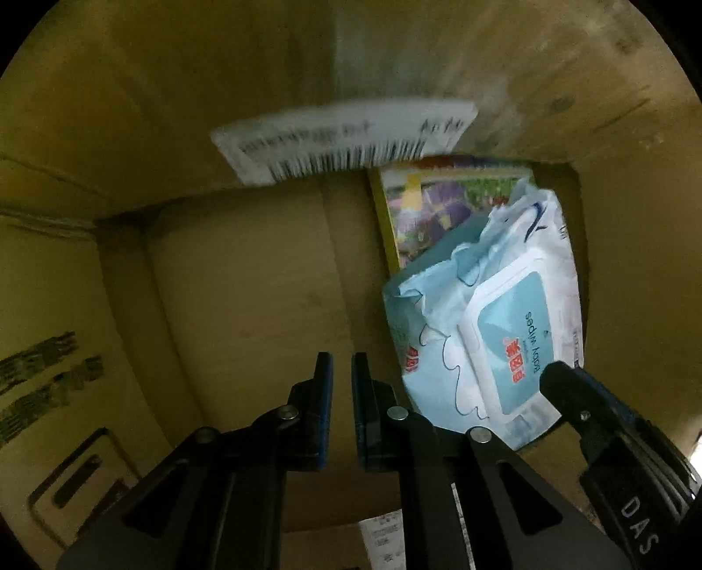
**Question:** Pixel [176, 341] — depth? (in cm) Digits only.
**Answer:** 15.4

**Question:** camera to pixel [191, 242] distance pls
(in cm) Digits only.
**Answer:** 14.6

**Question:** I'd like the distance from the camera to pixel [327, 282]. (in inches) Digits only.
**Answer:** 6.4

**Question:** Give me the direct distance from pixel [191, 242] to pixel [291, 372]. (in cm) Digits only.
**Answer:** 10.6

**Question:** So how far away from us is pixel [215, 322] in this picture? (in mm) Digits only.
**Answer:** 157

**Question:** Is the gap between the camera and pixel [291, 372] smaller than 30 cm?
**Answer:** yes

